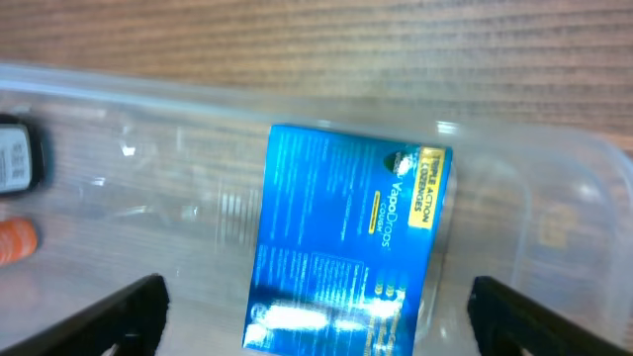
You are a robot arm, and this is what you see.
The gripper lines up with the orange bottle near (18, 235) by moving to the left.
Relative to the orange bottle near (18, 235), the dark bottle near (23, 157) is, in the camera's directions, 13 millimeters right, 50 millimeters up and 11 millimeters back.
